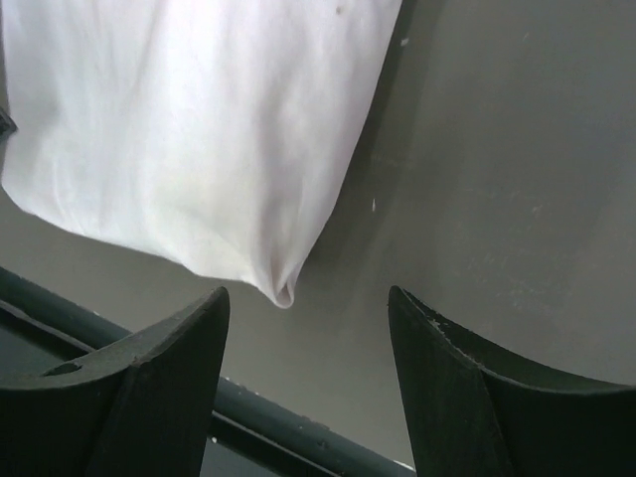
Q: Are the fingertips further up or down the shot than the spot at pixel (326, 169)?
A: Down.
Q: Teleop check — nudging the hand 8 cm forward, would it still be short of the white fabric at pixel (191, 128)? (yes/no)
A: No.
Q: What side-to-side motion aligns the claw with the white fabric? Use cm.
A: 4.4 left
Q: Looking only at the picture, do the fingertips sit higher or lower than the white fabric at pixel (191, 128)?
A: Lower.
